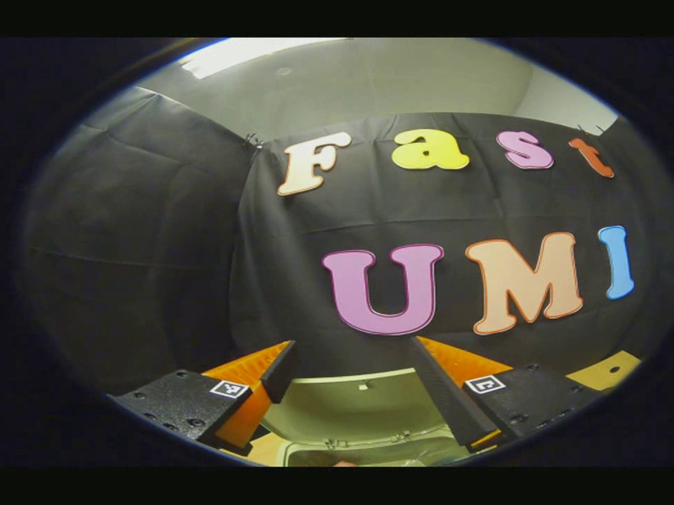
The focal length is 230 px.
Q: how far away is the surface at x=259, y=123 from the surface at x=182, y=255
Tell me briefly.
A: My estimate is 117.2 cm.
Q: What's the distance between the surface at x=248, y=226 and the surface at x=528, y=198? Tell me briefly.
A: 88.8 cm
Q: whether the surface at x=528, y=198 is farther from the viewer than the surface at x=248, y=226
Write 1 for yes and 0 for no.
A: 0
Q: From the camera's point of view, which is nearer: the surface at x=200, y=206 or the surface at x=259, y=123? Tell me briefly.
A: Closer: the surface at x=200, y=206
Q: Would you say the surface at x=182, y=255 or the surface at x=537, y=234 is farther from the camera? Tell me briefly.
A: the surface at x=182, y=255
